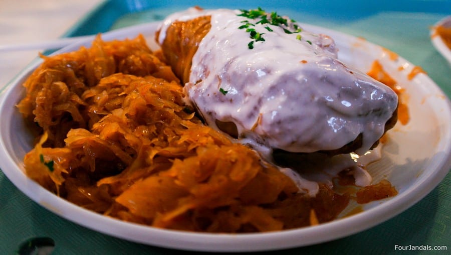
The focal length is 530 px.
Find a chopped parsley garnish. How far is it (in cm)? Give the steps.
Pixel: (265, 20)
Edges: (241, 22), (301, 29)
Span in the image = sqrt((301 - 241)**2 + (29 - 22)**2) = 60 px
Physical span ~ 3.3 cm
Depth = focal length * physical span / span in the image = 530 * 3.3 / 60 = 29.1 cm
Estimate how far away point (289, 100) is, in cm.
22.3
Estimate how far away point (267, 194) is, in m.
0.213
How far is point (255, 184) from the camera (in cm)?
21.3
